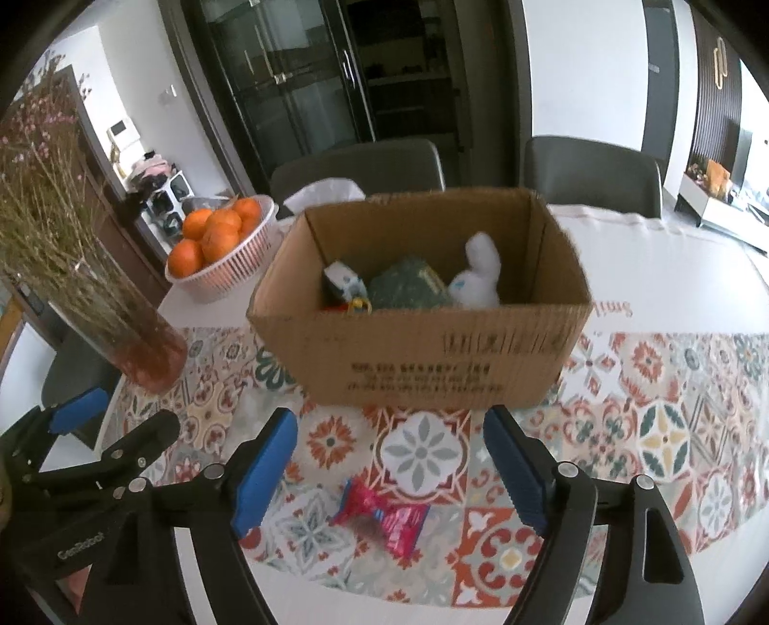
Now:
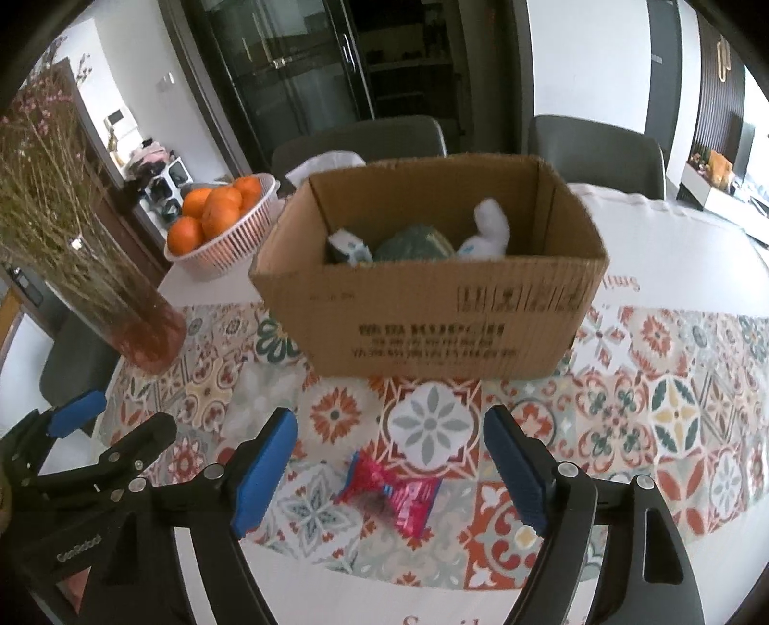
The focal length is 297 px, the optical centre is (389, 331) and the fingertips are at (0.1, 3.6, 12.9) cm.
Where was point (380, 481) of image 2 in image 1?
[372, 506]
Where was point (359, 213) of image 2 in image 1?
[354, 246]
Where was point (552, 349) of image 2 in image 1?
[538, 384]
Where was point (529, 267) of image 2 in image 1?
[512, 315]
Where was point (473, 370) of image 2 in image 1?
[463, 402]
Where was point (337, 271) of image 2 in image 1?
[329, 319]
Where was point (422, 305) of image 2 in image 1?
[410, 348]
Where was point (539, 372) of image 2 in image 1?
[527, 402]
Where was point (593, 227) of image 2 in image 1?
[579, 268]
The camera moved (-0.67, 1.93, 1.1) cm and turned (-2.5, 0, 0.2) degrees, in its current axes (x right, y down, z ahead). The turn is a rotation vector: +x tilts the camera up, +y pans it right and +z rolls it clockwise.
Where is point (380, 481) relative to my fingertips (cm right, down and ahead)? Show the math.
Match in image 1: (372, 506)
Lens distortion: too large to triangulate
Depth by eye ≈ 21.1 cm
Right of the camera ≈ -0.7 cm
Down from the camera ≈ 11.7 cm
Offset = (right, down, depth) − fingertips = (-0.7, 11.7, 21.1) − (0.1, 3.6, 12.9) = (-0.8, 8.1, 8.2) cm
Would closing now pinch that exact spot? no
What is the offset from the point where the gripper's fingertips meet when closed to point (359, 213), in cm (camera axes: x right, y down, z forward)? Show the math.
Match in image 1: (354, 246)
Lens distortion: too large to triangulate
Depth by eye ≈ 29.2 cm
Right of the camera ≈ -3.1 cm
Down from the camera ≈ -12.3 cm
Offset = (right, down, depth) − fingertips = (-3.1, -12.3, 29.2) − (0.1, 3.6, 12.9) = (-3.2, -15.9, 16.3) cm
Would closing now pinch that exact spot? no
